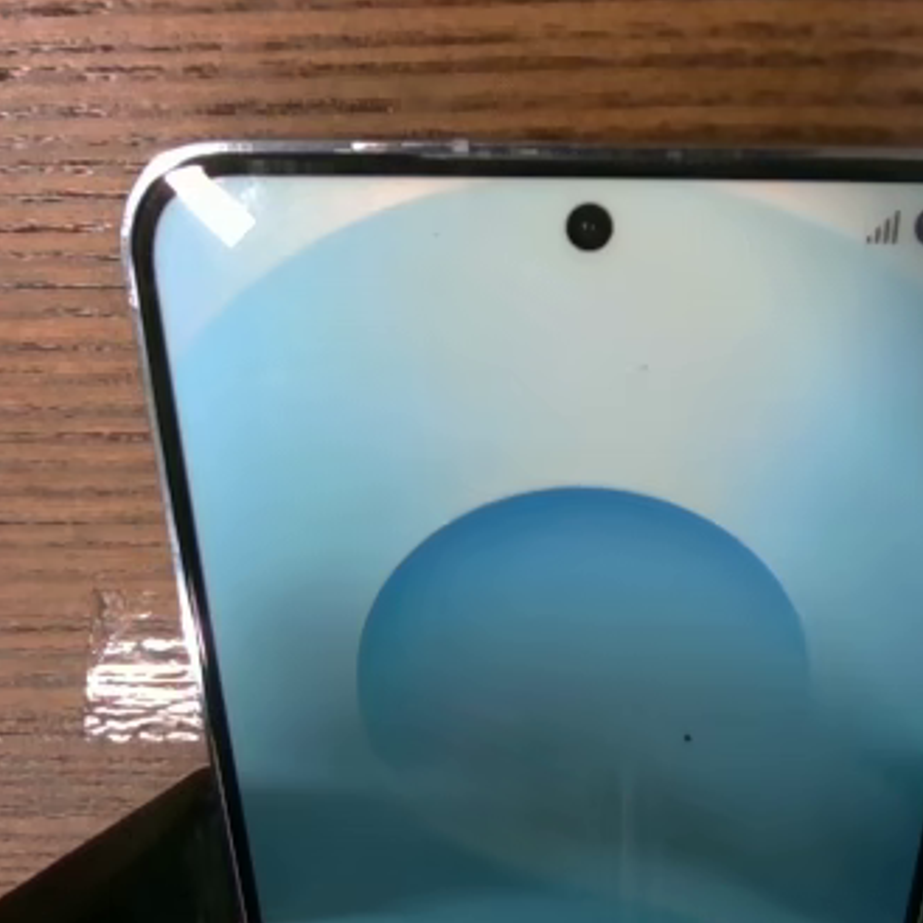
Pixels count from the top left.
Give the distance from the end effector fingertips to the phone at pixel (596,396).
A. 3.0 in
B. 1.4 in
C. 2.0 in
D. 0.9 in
C
